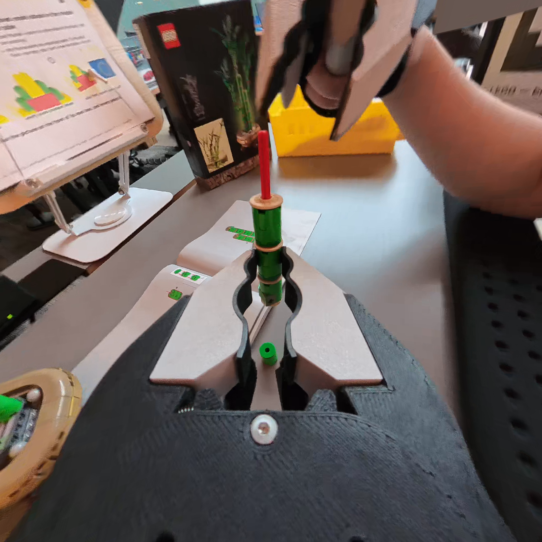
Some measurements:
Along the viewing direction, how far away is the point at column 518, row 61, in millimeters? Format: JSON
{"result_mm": 435}

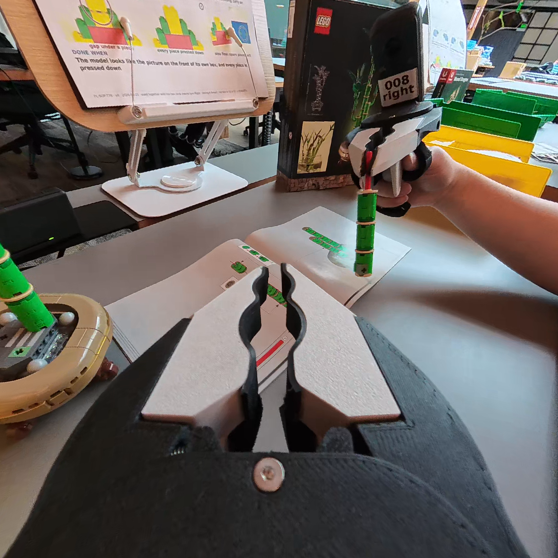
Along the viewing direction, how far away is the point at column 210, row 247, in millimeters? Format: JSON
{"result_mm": 365}

